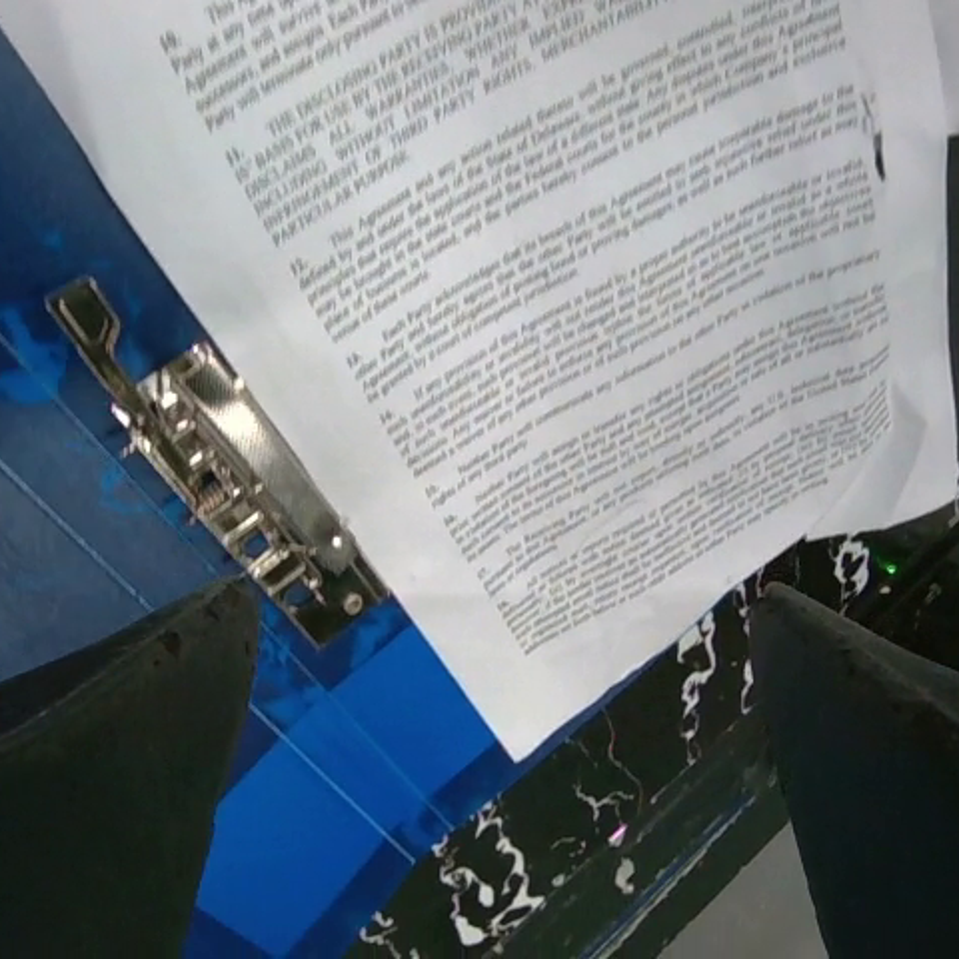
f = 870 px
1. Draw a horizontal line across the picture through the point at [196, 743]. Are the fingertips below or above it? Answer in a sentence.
The fingertips appear above the point at [196, 743] in the picture.
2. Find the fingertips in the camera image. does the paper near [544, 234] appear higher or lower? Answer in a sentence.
The paper near [544, 234] is higher in the camera image.
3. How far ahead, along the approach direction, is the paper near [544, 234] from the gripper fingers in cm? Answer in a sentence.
The axial distance from the jaws to the paper near [544, 234] is 13.7 cm.
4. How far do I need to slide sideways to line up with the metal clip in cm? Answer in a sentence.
With respect to the gripper tips, the lateral displacement of the metal clip is 7.7 cm left.
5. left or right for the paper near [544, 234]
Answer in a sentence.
To line up with the paper near [544, 234], the gripper must shift right.
